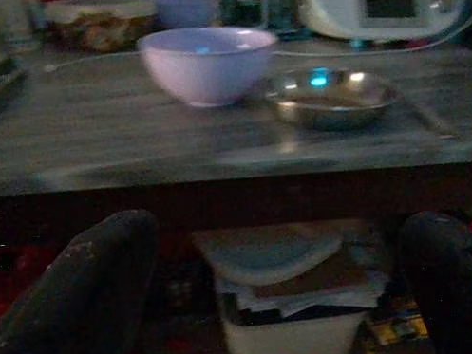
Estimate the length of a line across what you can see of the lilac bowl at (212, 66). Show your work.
True span: about 12.6 cm
Edges: (145, 66), (268, 66)
Span in pixels = 268 - 145 = 123 px
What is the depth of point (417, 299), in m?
0.091
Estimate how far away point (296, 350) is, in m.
0.882
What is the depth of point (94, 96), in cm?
41.8
